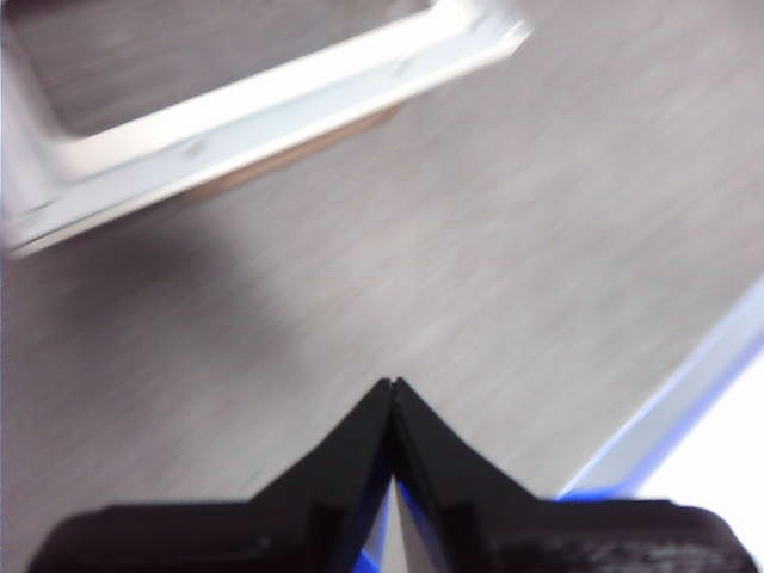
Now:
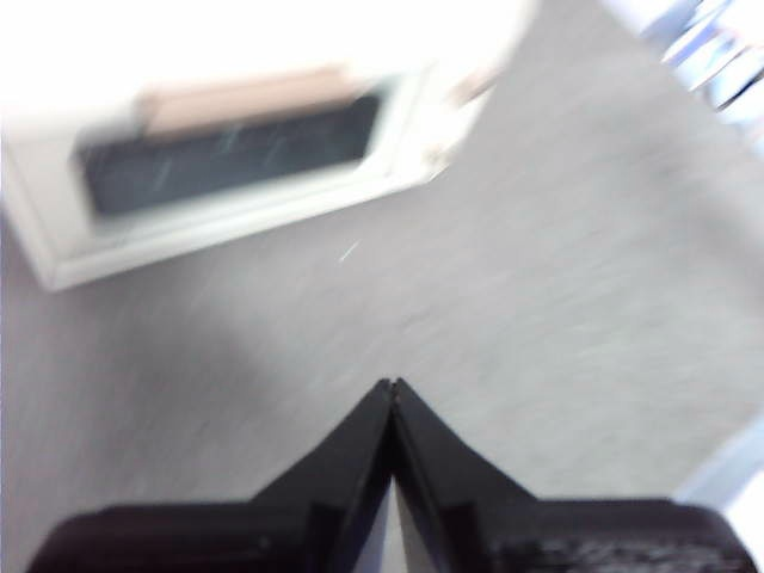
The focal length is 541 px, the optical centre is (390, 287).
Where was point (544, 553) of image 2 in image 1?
on the gripper
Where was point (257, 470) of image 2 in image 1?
[231, 273]
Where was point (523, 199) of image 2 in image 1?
out of view
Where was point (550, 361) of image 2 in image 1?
[602, 125]
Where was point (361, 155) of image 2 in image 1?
out of view
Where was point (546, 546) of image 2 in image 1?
on the gripper
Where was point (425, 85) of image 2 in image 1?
out of view
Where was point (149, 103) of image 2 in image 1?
out of view
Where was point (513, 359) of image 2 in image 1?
[556, 125]
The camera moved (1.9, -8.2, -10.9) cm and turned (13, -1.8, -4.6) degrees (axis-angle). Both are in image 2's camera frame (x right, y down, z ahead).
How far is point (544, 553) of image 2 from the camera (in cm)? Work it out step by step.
Match in image 1: it moves with the camera, so can't triangulate
Depth by eye ≈ 5.2 cm
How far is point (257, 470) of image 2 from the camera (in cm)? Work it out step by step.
Match in image 1: (231, 273)
Lens distortion: small
With the camera's turn undone = (231, 273) rotated by (-13, 1.8, 4.6) degrees = (243, 384)
Parallax in y = 384 - 470 = -86 px
Pixels from centre = 384 - 287 = 97 px
Depth = (focal length × move down - pixels from centre × move ahead) / parallax = (541 × (-8.2) - 97 × (-10.9)) / (-86) = (-4436.2 - (-1057.3)) / (-86) = -3378.9 / (-86) = 39.3 cm
